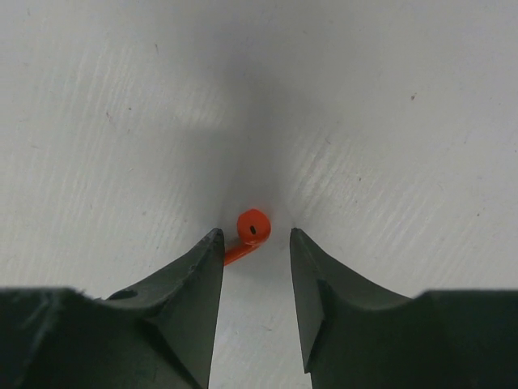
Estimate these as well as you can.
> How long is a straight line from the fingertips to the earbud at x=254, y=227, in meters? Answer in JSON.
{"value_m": 0.003}
